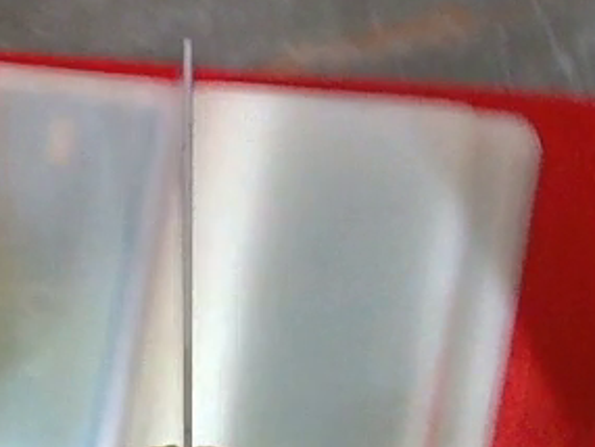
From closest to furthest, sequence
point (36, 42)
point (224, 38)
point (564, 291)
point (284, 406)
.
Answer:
point (564, 291)
point (284, 406)
point (224, 38)
point (36, 42)

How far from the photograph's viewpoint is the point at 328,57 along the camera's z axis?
0.530ft

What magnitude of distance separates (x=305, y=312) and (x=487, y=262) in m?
0.034

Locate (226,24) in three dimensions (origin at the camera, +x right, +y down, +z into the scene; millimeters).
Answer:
(-15, -43, 173)

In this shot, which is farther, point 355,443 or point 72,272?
point 72,272

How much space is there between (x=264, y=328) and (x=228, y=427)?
0.067 feet

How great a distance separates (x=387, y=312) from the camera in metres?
0.141

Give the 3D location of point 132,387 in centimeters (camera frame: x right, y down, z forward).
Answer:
(-3.5, 3.4, 17.0)

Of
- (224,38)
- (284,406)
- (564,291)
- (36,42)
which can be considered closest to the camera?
(564,291)

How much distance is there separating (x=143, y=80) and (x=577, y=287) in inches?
3.79

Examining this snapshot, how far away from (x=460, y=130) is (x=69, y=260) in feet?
0.300

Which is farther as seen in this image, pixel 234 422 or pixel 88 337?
pixel 88 337

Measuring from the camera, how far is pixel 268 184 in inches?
6.02

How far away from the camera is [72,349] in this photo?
0.583 ft

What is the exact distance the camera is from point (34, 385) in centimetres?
18.2

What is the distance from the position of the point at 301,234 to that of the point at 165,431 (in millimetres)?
51

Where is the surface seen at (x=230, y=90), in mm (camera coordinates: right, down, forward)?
(-13, -26, 159)

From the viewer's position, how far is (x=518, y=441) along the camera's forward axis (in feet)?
0.429

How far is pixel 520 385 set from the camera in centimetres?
13.1

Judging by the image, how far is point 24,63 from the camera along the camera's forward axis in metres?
0.195

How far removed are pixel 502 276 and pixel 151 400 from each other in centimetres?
7.6

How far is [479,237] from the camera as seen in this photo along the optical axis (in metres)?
0.134
